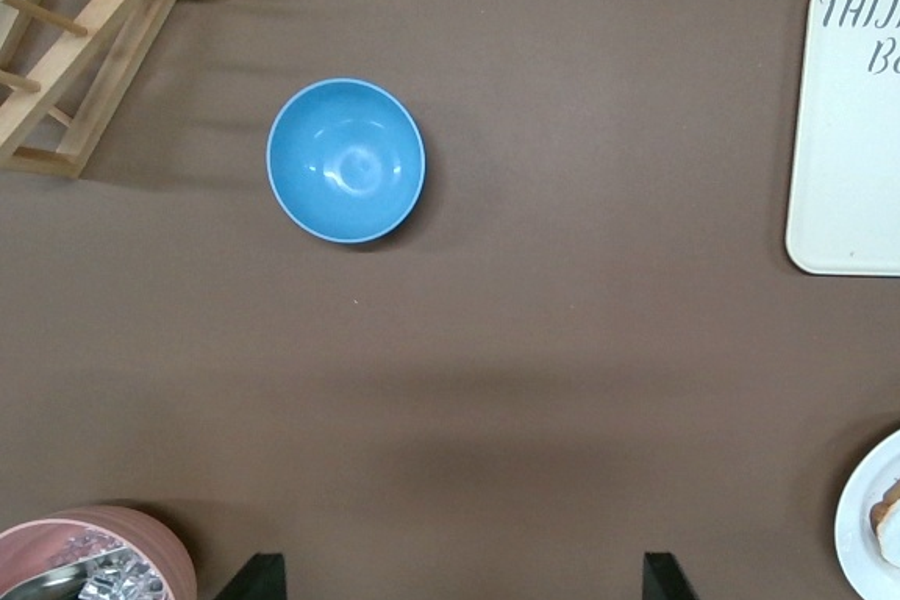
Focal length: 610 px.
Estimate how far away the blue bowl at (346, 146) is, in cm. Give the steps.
True size: about 13.6 cm
Edges: (346, 78), (346, 242)
Size in the image = 242 - 78 = 164 px
Depth = focal length * true size / size in the image = 610 * 13.6 / 164 = 50.6 cm
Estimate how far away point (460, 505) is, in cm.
61.1
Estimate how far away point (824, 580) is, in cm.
61.8
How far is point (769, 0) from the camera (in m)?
0.53
